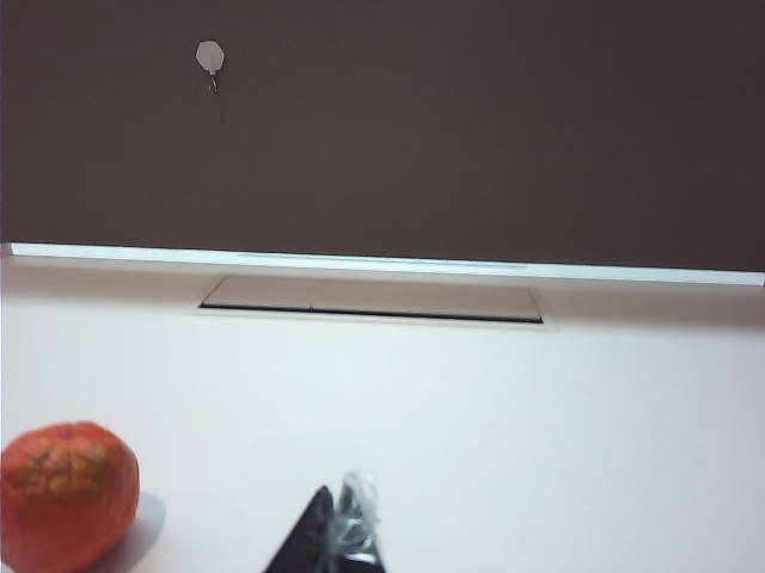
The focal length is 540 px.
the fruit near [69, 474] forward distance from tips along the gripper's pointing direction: 0.112 meters
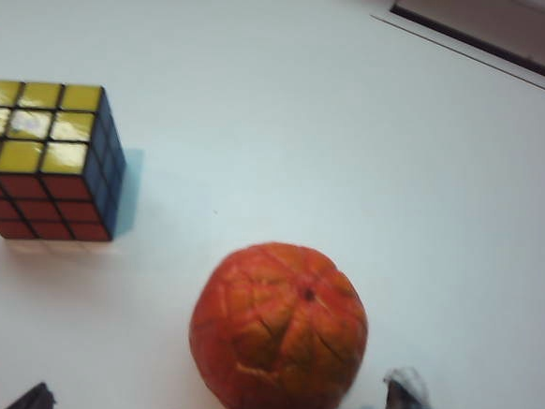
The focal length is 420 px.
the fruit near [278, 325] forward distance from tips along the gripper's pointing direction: 0.044 meters
